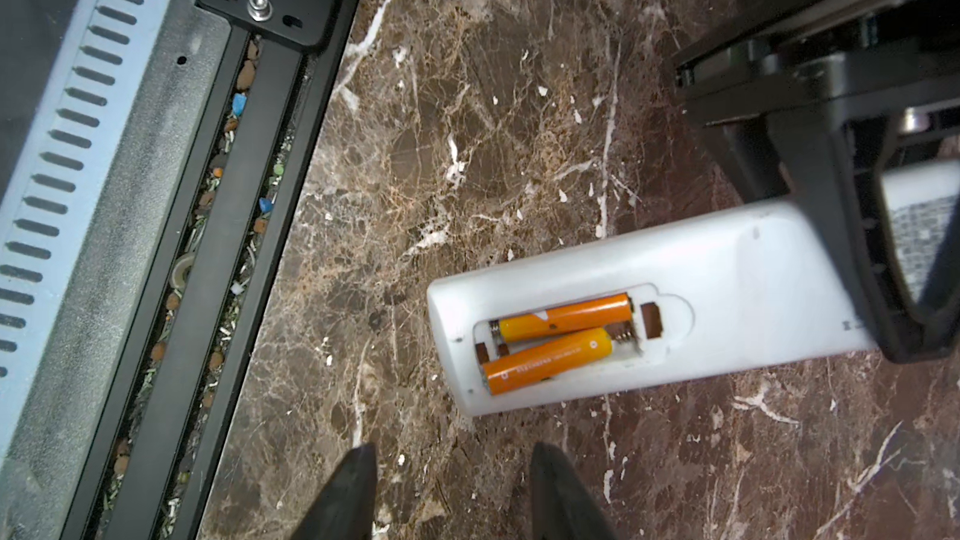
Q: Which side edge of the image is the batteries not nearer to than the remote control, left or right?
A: right
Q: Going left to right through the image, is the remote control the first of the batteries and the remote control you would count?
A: no
